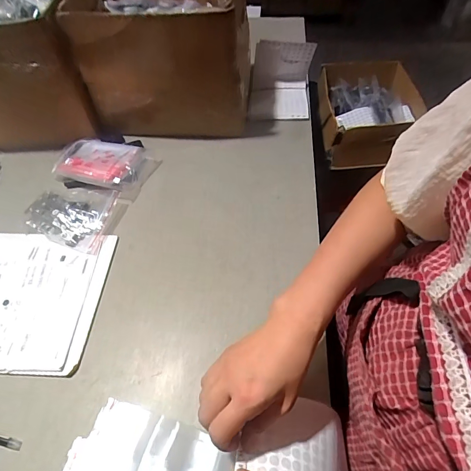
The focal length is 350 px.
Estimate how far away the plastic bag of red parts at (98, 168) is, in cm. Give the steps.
Endpoints: (59, 158), (155, 169)
True size ≈ 19.1 cm
Size in the image = sqrt((155 - 59)^2 + (169 - 158)^2) = 97 px
Depth = focal length * true size / size in the image = 350 * 19.1 / 97 = 68.9 cm
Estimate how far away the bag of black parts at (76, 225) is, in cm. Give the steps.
Endpoints: (25, 221), (111, 221)
True size ≈ 15.2 cm
Size in the image = 111 - 25 = 86 px
Depth = focal length * true size / size in the image = 350 * 15.2 / 86 = 61.9 cm
